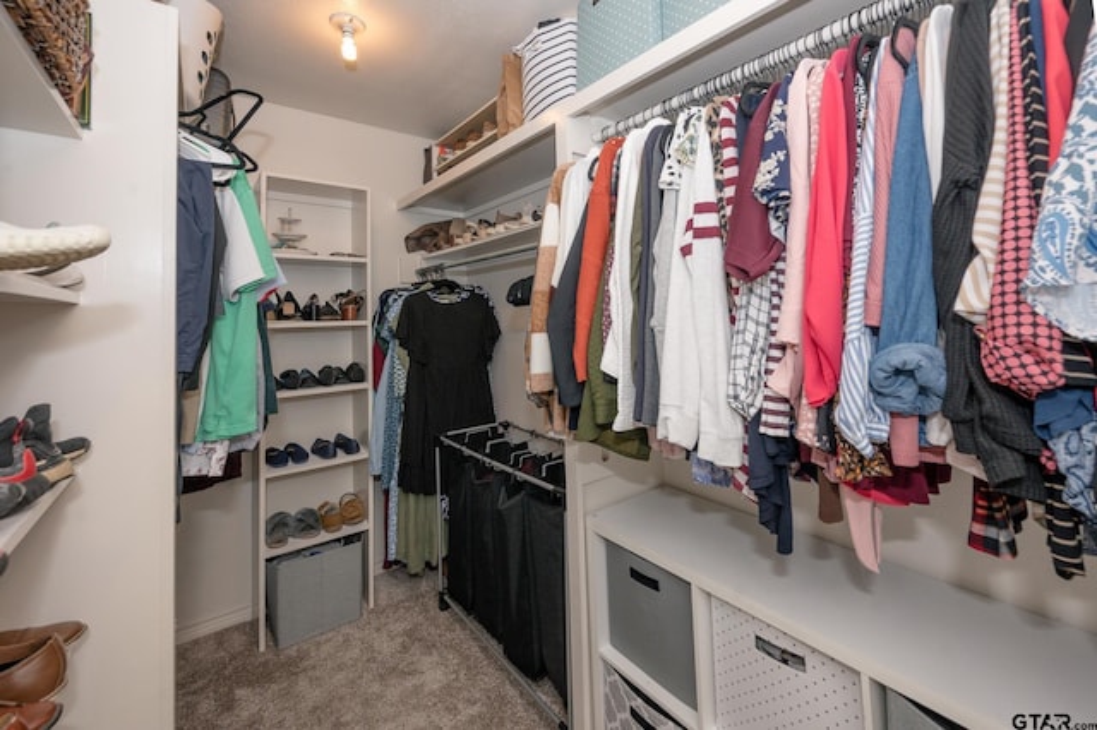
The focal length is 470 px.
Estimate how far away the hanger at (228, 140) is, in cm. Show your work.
Edges: (178, 114), (256, 114)
Real size ~ 21.7 cm
Size in the image = 256 - 178 = 78 px
Depth = focal length * real size / size in the image = 470 * 21.7 / 78 = 130.8 cm
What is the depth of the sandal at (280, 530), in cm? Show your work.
Edges: (278, 511), (278, 547)
Real size ~ 16.5 cm
Size in the image = 547 - 511 = 36 px
Depth = focal length * real size / size in the image = 470 * 16.5 / 36 = 215.4 cm
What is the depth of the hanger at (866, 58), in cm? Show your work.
Edges: (879, 35), (866, 83)
Real size ~ 8.1 cm
Size in the image = sqrt((879 - 866)**2 + (83 - 35)**2) = 50 px
Depth = focal length * real size / size in the image = 470 * 8.1 / 50 = 76.1 cm
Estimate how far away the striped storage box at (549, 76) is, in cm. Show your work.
Edges: (543, 20), (543, 113)
Real size ~ 30.5 cm
Size in the image = 113 - 20 = 93 px
Depth = focal length * real size / size in the image = 470 * 30.5 / 93 = 154.1 cm
